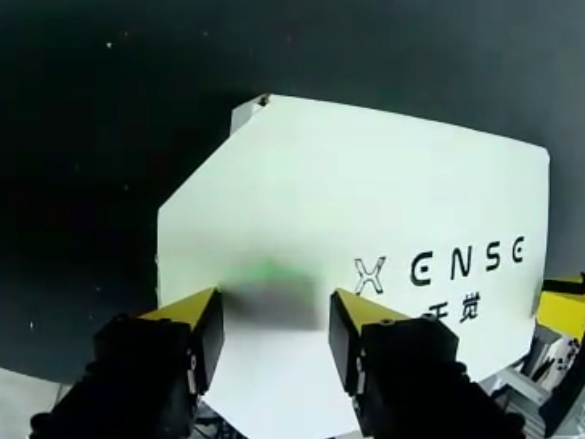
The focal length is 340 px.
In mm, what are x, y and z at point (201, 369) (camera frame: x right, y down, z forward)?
(-23, 41, 83)

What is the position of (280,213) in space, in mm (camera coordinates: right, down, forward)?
(-4, -2, 111)

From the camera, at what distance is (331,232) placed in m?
0.12

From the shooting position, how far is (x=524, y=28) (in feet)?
0.65

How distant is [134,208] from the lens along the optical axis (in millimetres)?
137

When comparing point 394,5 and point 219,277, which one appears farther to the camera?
point 394,5

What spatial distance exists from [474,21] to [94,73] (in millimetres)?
229

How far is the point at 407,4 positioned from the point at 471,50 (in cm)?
5.9

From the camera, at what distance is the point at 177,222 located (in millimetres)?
105

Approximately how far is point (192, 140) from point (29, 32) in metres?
0.09

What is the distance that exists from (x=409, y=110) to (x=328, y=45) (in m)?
0.06

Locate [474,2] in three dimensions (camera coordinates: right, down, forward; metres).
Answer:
(0.129, -0.142, 0.173)

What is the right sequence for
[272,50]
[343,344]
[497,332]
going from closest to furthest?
[343,344] < [272,50] < [497,332]

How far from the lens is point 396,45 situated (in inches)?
6.29

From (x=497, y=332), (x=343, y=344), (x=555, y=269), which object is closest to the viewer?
(x=343, y=344)

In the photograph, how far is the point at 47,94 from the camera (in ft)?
0.36

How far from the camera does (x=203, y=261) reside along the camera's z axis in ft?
0.35

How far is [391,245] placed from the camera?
131 mm

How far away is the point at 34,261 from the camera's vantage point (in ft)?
0.41

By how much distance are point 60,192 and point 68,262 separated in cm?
3.4

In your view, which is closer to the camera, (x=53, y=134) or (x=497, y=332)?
(x=53, y=134)

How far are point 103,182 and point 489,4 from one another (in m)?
0.27

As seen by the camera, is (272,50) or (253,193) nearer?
(253,193)
